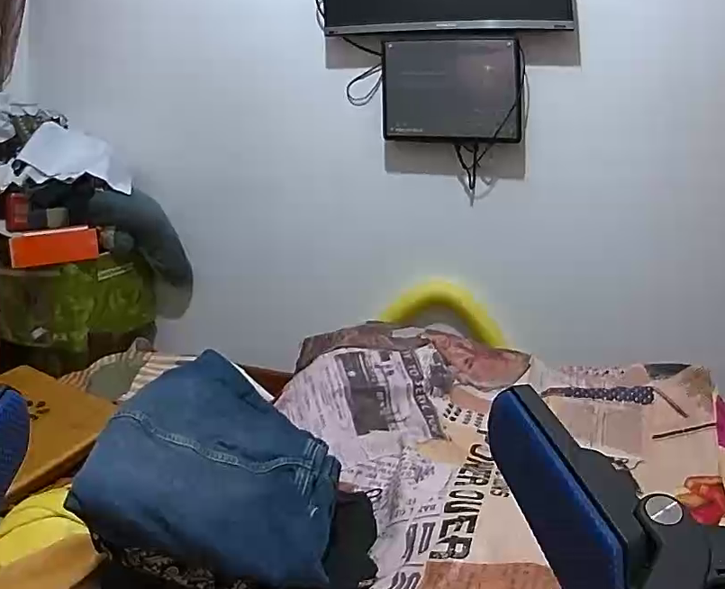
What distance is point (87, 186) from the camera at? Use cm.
About 153.1 cm.
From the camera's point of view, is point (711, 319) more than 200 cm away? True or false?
False
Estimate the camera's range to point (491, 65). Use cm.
About 139.4 cm from the camera.
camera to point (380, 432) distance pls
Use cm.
Roughly 78.9 cm from the viewpoint.
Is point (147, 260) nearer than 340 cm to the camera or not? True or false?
True
